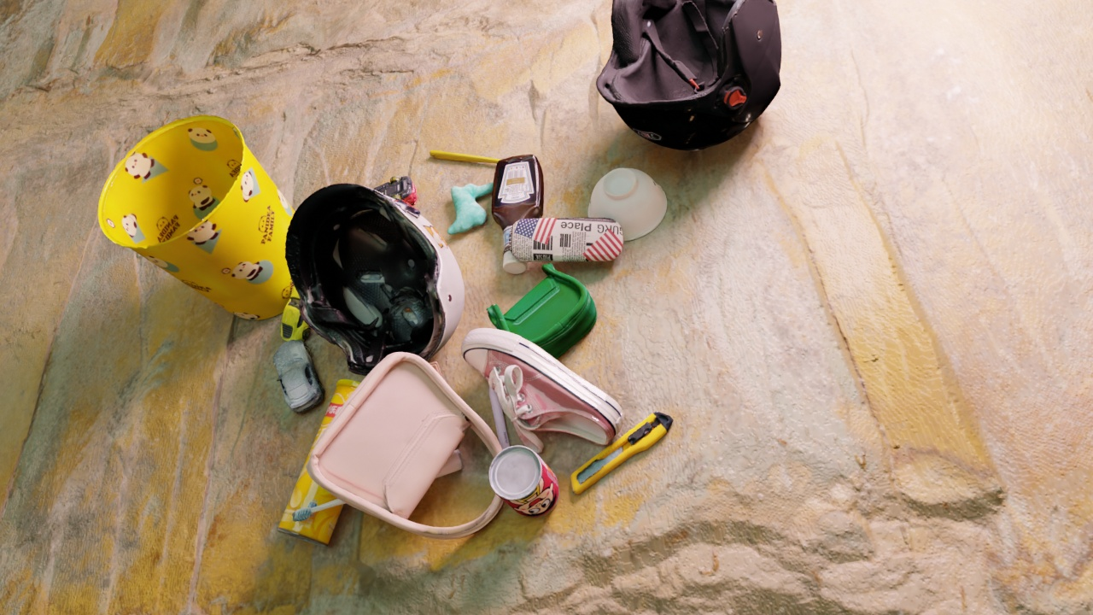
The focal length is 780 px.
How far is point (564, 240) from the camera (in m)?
1.09
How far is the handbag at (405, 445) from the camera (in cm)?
96.8
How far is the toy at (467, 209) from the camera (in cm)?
123.1
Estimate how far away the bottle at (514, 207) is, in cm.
118.6
